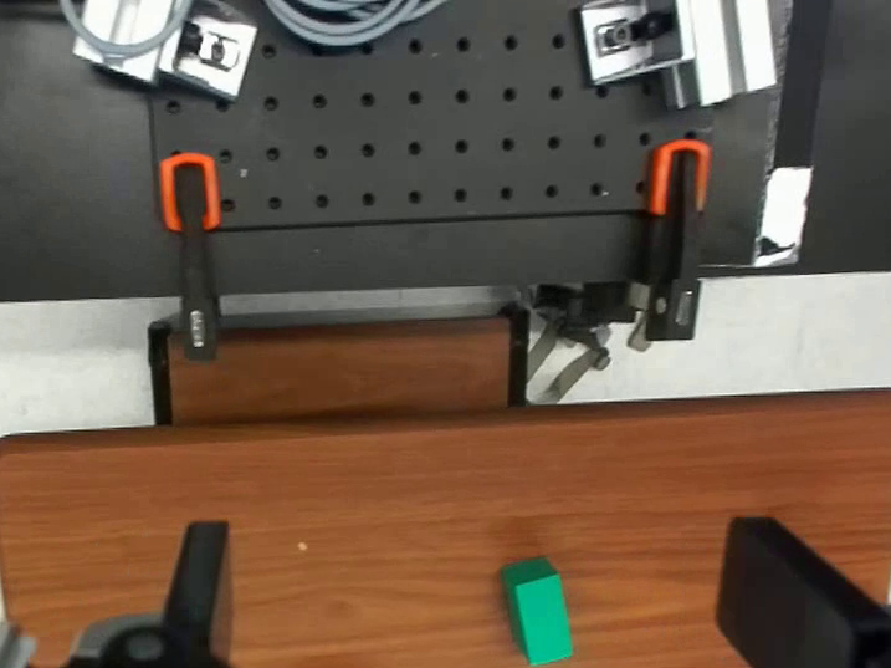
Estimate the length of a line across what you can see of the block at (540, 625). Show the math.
Real size ~ 6.8 cm
Opposite edges: (527, 560), (548, 661)
Size in pixels = sqrt((548 - 527)**2 + (661 - 560)**2) = 103 px
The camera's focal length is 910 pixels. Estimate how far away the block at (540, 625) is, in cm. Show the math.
Distance from the camera = focal length * real size / size in pixels = 910 * 6.8 / 103 = 60.1 cm
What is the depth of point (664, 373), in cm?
143.7
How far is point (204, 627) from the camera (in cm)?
12.4
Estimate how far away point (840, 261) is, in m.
0.563
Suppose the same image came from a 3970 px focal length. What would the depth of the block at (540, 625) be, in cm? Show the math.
Distance from the camera = focal length * real size / size in pixels = 3970 * 6.8 / 103 = 262.1 cm
